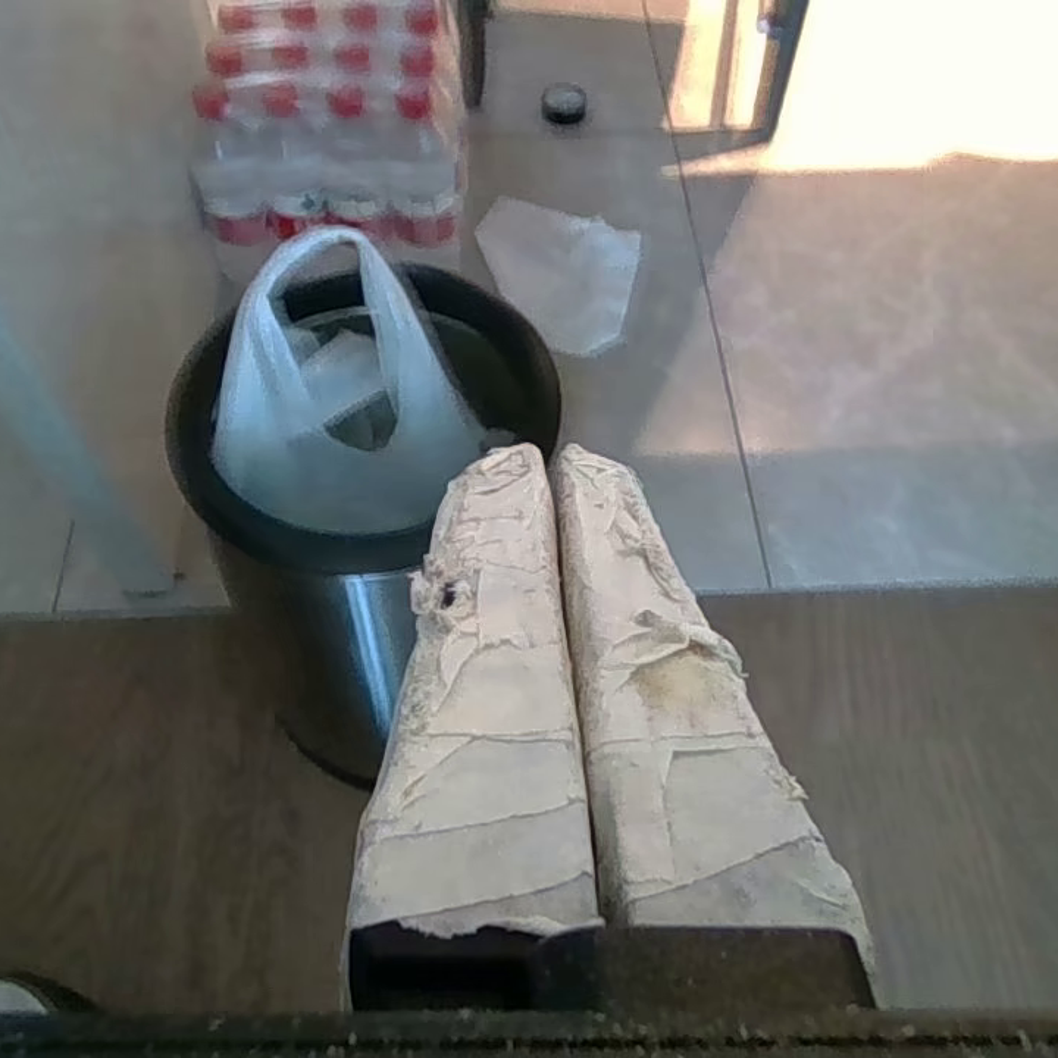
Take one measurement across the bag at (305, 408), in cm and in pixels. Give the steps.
Real size: about 13.2 cm
Endpoints: (213, 459), (433, 340)
Size in the image = sqrt((433 - 213)^2 + (459 - 340)^2) = 250 px
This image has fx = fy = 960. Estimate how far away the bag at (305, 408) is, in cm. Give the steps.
Distance from the camera = focal length * real size / size in the image = 960 * 13.2 / 250 = 50.7 cm
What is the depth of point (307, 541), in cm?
45.7
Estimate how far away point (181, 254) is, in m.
0.874
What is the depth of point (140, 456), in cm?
75.2
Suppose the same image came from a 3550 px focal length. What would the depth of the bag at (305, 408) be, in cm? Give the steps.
Distance from the camera = focal length * real size / size in the image = 3550 * 13.2 / 250 = 187.4 cm
